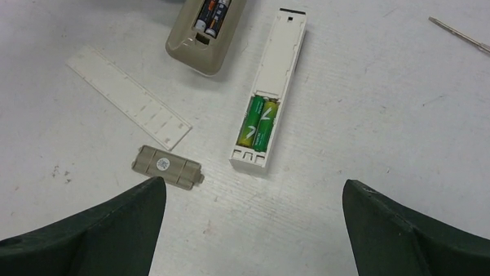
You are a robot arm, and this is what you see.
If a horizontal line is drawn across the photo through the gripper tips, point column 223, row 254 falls below it.
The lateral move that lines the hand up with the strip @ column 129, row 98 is 12 cm to the left.
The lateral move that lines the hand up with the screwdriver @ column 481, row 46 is 20 cm to the right.
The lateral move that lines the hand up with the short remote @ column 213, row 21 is 4 cm to the left.
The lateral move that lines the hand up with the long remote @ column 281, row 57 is 2 cm to the right.
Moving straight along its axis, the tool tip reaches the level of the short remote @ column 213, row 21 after 17 cm.
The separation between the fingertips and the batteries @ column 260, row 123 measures 11 cm.
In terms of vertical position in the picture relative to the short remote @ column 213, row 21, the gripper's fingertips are further down.
